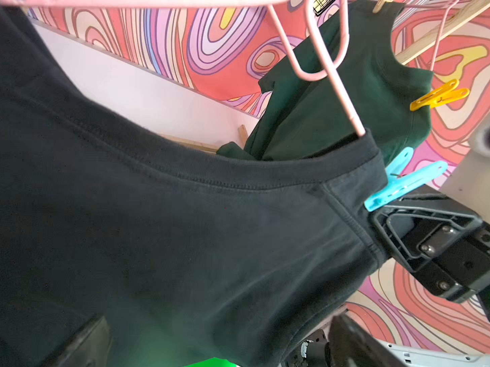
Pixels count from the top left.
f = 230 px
Query: Which side of the gripper jaws is the pale yellow clothespin near (441, 96) on in the image, right or left?
Result: right
Query: gripper needs to back off from the pale yellow clothespin near (441, 96) — up or down in the frame?
Result: down
